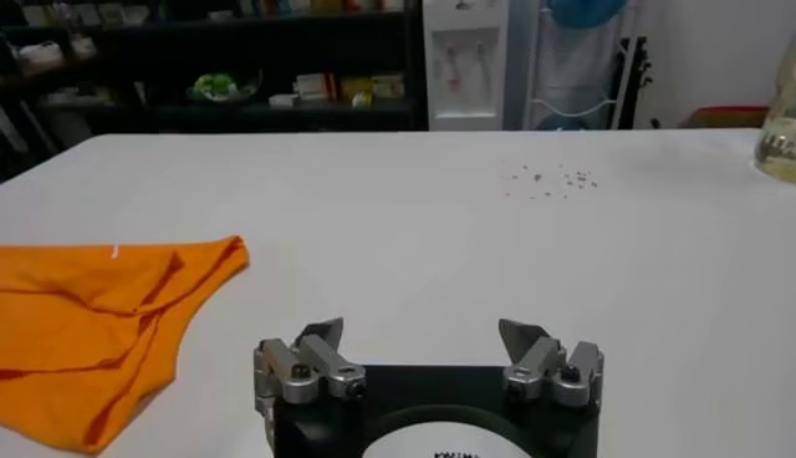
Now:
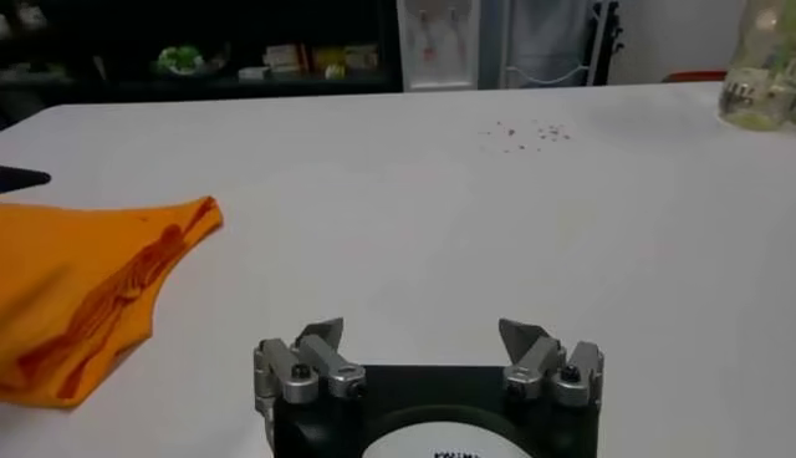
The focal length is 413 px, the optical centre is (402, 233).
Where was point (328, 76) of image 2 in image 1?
[355, 104]
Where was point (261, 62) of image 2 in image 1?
[291, 90]
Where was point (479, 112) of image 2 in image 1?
[505, 154]
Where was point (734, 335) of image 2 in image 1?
[777, 416]
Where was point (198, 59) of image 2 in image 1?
[231, 86]
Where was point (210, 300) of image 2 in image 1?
[233, 345]
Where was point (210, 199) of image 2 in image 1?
[238, 239]
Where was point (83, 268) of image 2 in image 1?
[114, 304]
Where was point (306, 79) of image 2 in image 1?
[333, 106]
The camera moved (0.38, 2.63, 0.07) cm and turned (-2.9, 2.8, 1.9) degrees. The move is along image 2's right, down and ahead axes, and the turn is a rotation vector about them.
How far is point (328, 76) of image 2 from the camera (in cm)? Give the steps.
Match in image 1: (355, 104)
Lens distortion: small
Corrected for the turn = (355, 104) rotated by (2.9, -2.8, -1.9) degrees = (329, 82)
Parallax in y = 82 - 76 = 6 px, too small to triangulate
Depth by eye ≈ 175.4 cm
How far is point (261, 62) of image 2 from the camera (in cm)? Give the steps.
Match in image 1: (291, 90)
Lens distortion: small
Corrected for the turn = (291, 90) rotated by (2.9, -2.8, -1.9) degrees = (261, 68)
Parallax in y = 68 - 62 = 6 px, too small to triangulate
Depth by eye ≈ 199.8 cm
